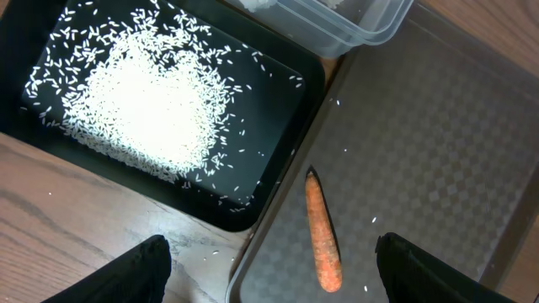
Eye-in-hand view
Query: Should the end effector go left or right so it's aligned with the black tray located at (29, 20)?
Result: left
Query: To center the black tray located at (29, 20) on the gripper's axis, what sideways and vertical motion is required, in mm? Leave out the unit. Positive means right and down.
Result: [-218, -71]
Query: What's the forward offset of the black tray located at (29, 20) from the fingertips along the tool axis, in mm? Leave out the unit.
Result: 200
